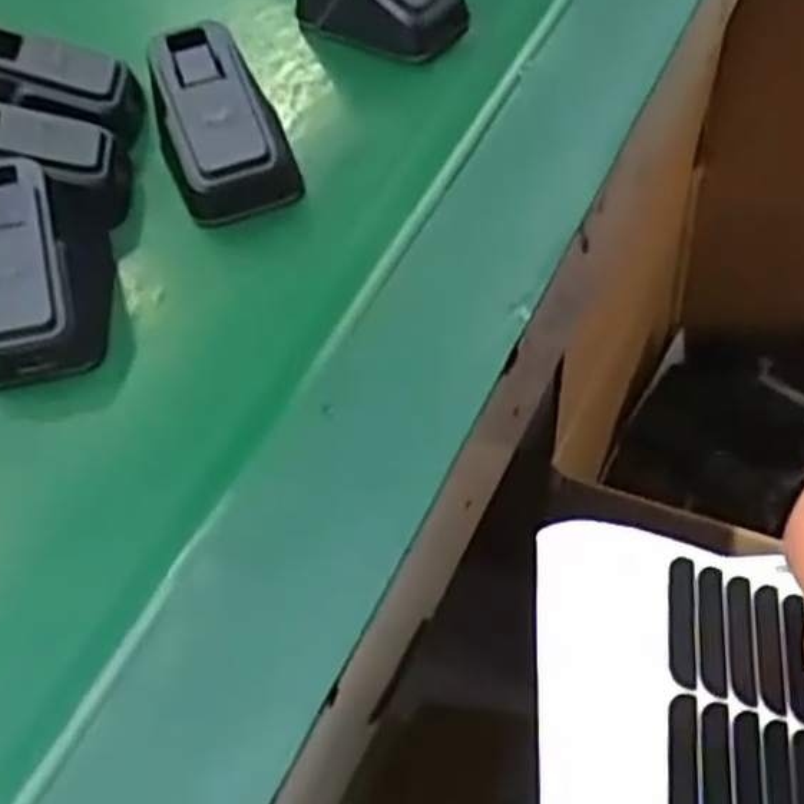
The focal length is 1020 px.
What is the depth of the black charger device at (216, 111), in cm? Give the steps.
Edges: (179, 29), (254, 215)
True span: about 7.4 cm
Span in the image = sqrt((254 - 179)^2 + (215 - 29)^2) = 201 px
Distance from the camera = focal length * true span / span in the image = 1020 * 7.4 / 201 = 37.6 cm
